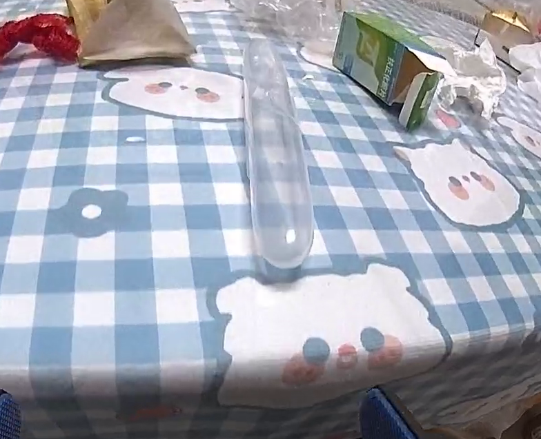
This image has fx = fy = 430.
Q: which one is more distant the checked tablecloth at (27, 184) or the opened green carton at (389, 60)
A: the opened green carton
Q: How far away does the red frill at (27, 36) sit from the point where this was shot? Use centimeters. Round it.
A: 25cm
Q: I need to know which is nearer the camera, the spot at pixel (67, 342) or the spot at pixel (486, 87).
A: the spot at pixel (67, 342)
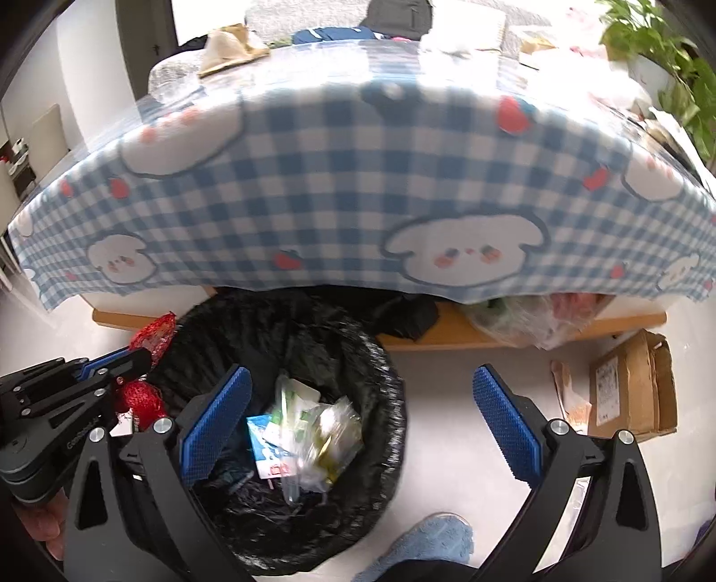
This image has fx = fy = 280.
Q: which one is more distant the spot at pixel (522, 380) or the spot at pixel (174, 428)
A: the spot at pixel (522, 380)
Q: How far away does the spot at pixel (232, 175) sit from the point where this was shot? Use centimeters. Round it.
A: 14cm
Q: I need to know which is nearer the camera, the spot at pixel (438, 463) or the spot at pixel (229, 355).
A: the spot at pixel (229, 355)
